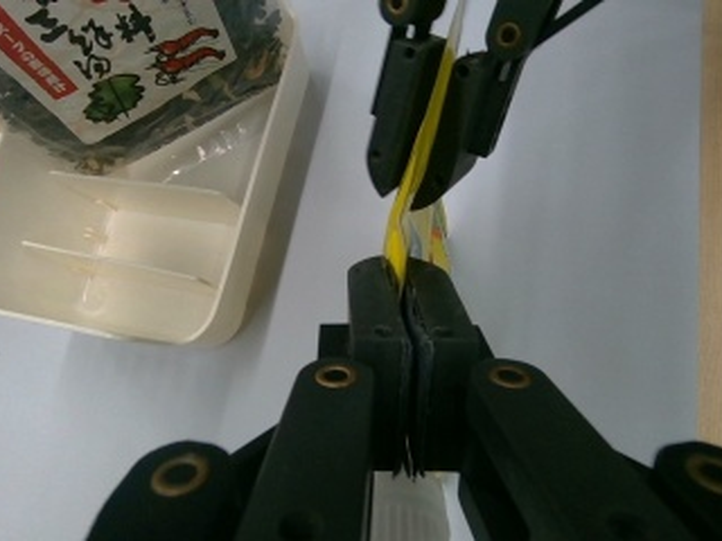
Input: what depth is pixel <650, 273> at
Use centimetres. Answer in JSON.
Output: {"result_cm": 26.8}
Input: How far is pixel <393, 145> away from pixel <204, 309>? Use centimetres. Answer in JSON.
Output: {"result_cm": 21.3}
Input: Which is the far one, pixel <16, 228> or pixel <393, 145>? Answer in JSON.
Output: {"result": "pixel <16, 228>"}
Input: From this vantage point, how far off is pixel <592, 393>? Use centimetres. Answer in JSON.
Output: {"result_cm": 25.6}
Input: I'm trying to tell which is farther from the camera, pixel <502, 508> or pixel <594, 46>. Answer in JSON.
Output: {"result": "pixel <594, 46>"}
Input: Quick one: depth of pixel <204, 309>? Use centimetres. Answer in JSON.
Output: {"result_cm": 30.4}
